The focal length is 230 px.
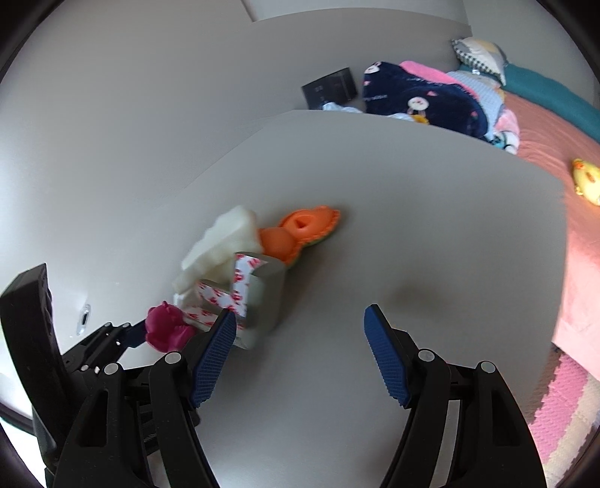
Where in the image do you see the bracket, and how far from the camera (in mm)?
(259, 297), 129 mm

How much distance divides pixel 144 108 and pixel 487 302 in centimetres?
46.1

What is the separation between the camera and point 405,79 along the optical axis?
363mm

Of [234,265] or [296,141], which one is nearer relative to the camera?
[234,265]

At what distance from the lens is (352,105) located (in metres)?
0.495

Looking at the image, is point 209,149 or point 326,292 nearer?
point 326,292

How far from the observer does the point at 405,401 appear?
0.197 ft

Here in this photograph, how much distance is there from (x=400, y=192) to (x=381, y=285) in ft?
0.306

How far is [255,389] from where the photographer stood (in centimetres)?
13.2

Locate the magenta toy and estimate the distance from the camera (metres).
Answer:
[165, 327], 0.137 metres

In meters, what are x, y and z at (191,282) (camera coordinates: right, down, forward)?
(-0.078, 0.021, 0.151)

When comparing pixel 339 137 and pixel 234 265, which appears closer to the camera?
pixel 234 265

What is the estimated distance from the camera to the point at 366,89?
1.416 feet

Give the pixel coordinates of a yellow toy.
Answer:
[587, 180]

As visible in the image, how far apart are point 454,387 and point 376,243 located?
0.122 m

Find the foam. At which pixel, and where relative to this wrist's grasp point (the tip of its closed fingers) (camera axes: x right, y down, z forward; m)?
(221, 240), offset (-0.054, -0.044, 0.020)

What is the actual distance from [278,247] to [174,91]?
32.8 cm

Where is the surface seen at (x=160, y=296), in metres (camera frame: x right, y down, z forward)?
(-0.153, 0.049, 0.216)

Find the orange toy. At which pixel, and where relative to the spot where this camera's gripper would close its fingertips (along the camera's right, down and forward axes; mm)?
(300,229), offset (-1, -53, 37)

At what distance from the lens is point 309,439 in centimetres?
10.3

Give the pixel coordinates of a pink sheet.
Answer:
(555, 124)

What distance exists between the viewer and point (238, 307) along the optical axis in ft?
0.445

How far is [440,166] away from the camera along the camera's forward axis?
7.47 inches
